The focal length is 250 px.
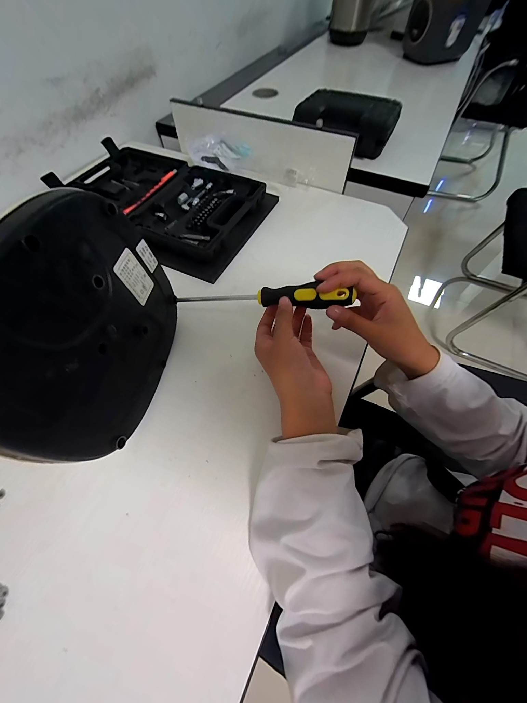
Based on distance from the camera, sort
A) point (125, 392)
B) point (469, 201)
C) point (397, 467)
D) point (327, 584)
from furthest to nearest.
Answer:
point (469, 201) > point (397, 467) > point (125, 392) > point (327, 584)

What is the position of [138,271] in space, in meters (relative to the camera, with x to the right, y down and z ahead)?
(-0.133, -0.085, 0.270)

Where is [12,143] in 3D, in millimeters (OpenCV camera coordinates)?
(-458, -380, 464)

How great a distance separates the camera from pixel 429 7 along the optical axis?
29.47 inches

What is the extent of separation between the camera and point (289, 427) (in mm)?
225

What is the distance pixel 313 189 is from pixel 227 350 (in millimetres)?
412

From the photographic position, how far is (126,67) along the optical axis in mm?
558

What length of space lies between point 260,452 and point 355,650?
156mm

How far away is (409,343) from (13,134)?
29.55 inches

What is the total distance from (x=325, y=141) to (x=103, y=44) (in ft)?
1.622

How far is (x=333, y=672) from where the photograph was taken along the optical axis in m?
0.165

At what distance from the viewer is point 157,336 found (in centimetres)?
29.3

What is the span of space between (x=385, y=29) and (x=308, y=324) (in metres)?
1.510

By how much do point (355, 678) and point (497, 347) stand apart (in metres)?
1.670

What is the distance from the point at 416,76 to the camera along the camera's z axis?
905mm

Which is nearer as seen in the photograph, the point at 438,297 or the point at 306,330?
the point at 306,330

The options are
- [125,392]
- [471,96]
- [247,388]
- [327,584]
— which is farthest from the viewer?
[471,96]

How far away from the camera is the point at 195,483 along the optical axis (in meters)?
0.261

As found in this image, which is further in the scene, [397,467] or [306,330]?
[397,467]

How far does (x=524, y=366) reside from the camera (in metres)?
1.302

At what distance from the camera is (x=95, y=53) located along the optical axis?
0.505 m

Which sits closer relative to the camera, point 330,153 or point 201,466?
point 201,466

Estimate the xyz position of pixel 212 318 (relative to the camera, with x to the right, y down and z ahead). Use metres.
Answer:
(-0.073, -0.048, 0.364)
